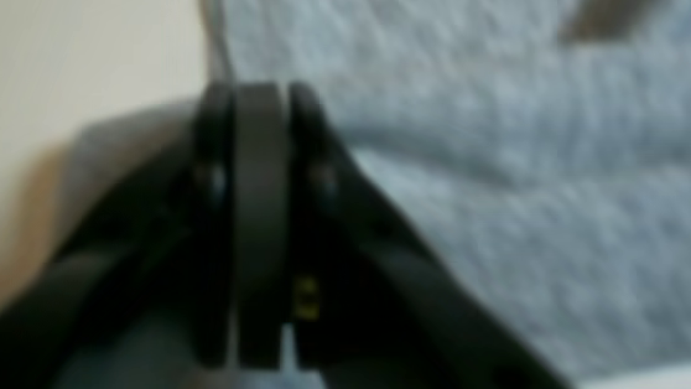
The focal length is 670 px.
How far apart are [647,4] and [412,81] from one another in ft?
0.174

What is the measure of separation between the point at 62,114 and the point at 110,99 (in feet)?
0.042

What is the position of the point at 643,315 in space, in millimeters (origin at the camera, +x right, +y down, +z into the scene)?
(57, 23, 142)

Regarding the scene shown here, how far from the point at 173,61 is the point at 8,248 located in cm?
6.0

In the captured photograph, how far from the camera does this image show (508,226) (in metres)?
0.145

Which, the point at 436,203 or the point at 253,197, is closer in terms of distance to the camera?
the point at 253,197

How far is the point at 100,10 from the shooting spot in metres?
0.161

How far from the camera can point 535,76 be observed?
0.491 feet

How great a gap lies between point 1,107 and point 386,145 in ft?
0.314

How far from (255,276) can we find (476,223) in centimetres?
6.1

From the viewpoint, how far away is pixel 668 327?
14.2cm

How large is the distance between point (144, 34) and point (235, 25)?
0.077 ft

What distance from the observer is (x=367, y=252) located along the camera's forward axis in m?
0.084

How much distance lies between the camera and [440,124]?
146 mm

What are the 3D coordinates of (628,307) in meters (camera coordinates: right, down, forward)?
(0.055, 0.022, 0.142)

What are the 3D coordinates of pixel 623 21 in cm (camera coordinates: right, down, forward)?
(5.9, -3.8, 15.4)

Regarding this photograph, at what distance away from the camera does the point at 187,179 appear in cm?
9.6

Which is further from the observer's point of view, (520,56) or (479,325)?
(520,56)

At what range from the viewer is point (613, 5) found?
155 mm

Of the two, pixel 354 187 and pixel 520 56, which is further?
pixel 520 56

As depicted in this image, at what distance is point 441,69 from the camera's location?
0.501ft
